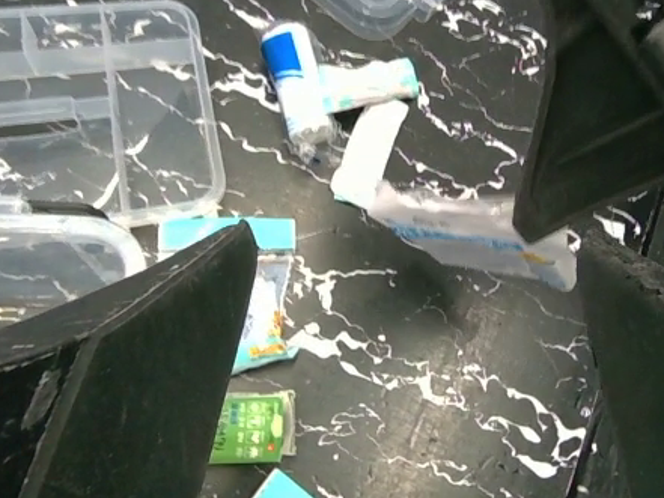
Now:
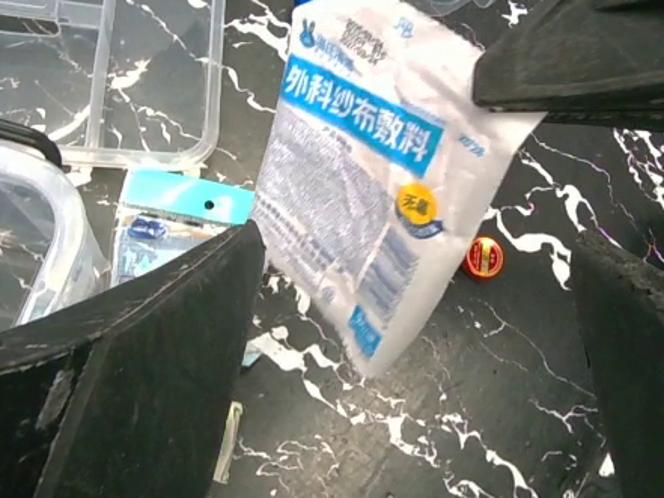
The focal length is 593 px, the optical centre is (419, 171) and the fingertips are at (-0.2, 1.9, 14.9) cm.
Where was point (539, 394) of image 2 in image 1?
[542, 334]
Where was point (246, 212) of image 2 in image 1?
[262, 237]
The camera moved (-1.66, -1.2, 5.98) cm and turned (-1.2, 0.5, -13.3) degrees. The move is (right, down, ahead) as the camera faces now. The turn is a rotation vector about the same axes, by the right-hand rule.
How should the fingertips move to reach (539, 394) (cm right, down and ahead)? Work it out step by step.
Same point in image 1: (542, 334)
Lens distortion: small
Without the rotation = (542, 334) rotated by (1.2, -0.5, 13.3) degrees = (497, 344)
Disparity in y = 344 − 394 = -50 px
Pixels from centre = 344 − 171 = 173 px
Depth = (focal length × move down − pixels from centre × move ahead) ÷ disparity = (593 × (-1.2) − 173 × 5.98) ÷ (-50) = (-711.6 − 1034.54) ÷ (-50) = -1746.14 ÷ (-50) = 34.9 cm
Right of the camera = (x − centre x) × depth ÷ focal length = (539 − 419) × 34.9 ÷ 593 = 7.1 cm
Down from the camera = (y − centre y) × depth ÷ focal length = (394 − 171) × 34.9 ÷ 593 = 13.1 cm
Offset = (right, down, depth) − fingertips = (7.1, 13.1, 34.9) − (-0.2, 1.9, 14.9) = (7.3, 11.2, 20.0) cm
Between the fingers? no
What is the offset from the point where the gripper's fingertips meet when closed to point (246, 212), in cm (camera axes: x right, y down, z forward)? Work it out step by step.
Same point in image 1: (262, 237)
Lens distortion: small
Without the rotation = (262, 237) rotated by (1.2, -0.5, 13.3) degrees = (247, 186)
Disparity in y = 186 − 212 = -26 px
Pixels from centre = 186 − 171 = 15 px
Depth = (focal length × move down − pixels from centre × move ahead) ÷ disparity = (593 × (-1.2) − 15 × 5.98) ÷ (-26) = (-711.6 − 89.7) ÷ (-26) = -801.3 ÷ (-26) = 30.8 cm
Right of the camera = (x − centre x) × depth ÷ focal length = (246 − 419) × 30.8 ÷ 593 = -9.0 cm
Down from the camera = (y − centre y) × depth ÷ focal length = (212 − 171) × 30.8 ÷ 593 = 2.1 cm
Offset = (right, down, depth) − fingertips = (-9.0, 2.1, 30.8) − (-0.2, 1.9, 14.9) = (-8.8, 0.2, 15.9) cm
Between the fingers? no
